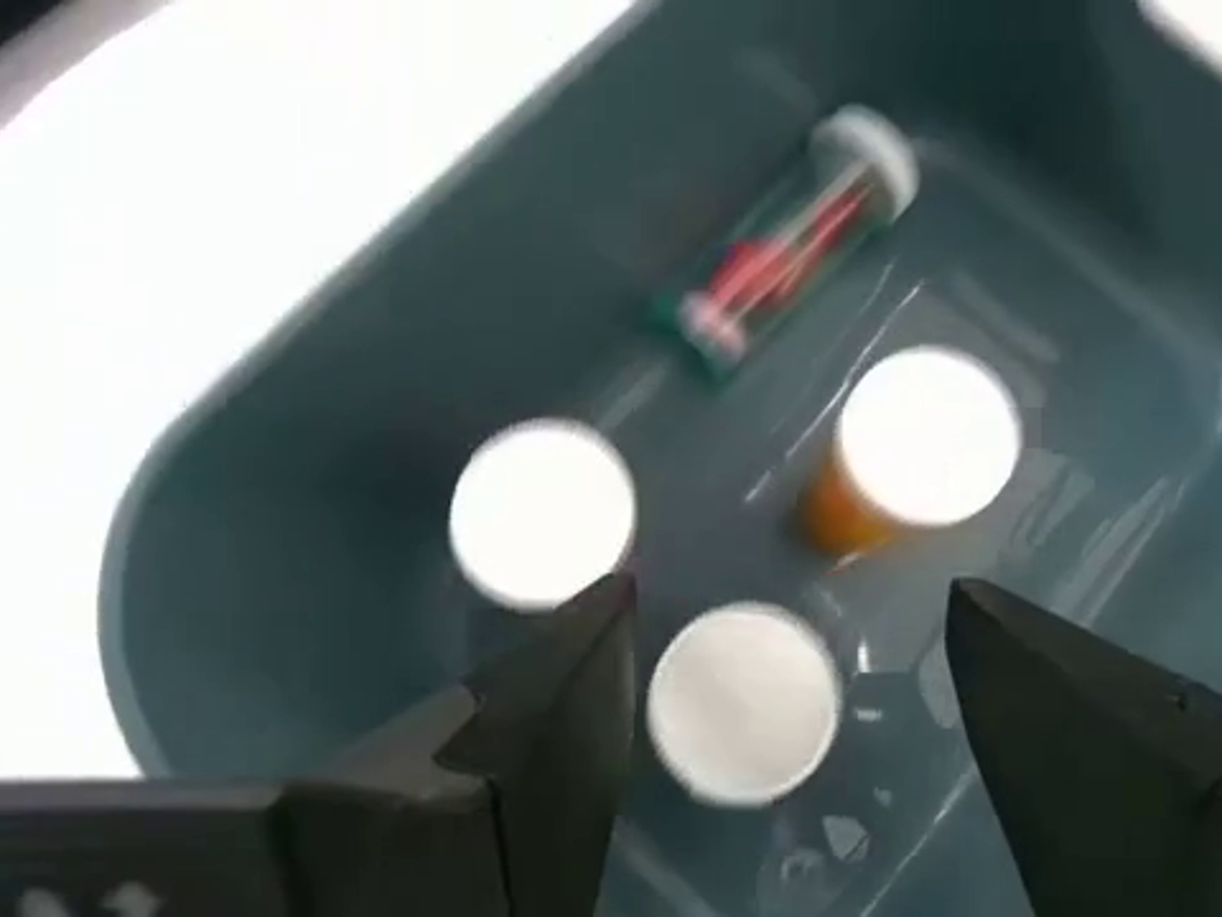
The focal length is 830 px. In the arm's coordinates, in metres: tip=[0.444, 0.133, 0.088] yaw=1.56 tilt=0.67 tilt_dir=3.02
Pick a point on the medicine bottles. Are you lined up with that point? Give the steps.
Medicine bottles: at (747, 701)
Spot straight below the gripper: (792, 615)
Error right in the picture ~ -0.006 m
Error up in the picture ~ -0.011 m
Picture right, in the arm's axes = (cos(yaw), sin(yaw)) = (cos(1.56), sin(1.56)) = (0.011, 1.000)
Picture up, in the arm's axes = (-sin(yaw), cos(yaw)) = (-1.000, 0.011)
Move = error right * picture right + error up * picture up = -0.006 * (0.011, 1.000) + (-0.011) * (-1.000, 0.011) = (0.011, -0.006) m
Goal = tip + move = (0.444, 0.133) + (0.011, -0.006) = (0.455, 0.127) m
Length of the move = sqrt(0.011**2 + (-0.006)**2) = 0.013 m
Lined up (within 0.02 m)? 0.013 < 0.02, so yes
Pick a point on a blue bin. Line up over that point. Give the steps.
Blue bin: at (258, 459)
Spot straight below the gripper: (792, 615)
Error right in the picture ~ -0.073 m
Error up in the picture ~ 0.020 m
Picture right, in the arm's axes = (cos(yaw), sin(yaw)) = (cos(1.56), sin(1.56)) = (0.011, 1.000)
Picture up, in the arm's axes = (-sin(yaw), cos(yaw)) = (-1.000, 0.011)
Move = error right * picture right + error up * picture up = -0.073 * (0.011, 1.000) + 0.020 * (-1.000, 0.011) = (-0.021, -0.073) m
Goal = tip + move = (0.444, 0.133) + (-0.021, -0.073) = (0.423, 0.060) m
Length of the move = sqrt((-0.021)**2 + (-0.073)**2) = 0.076 m
Lined up already (within 0.02 m)? 0.076 >= 0.02, so no
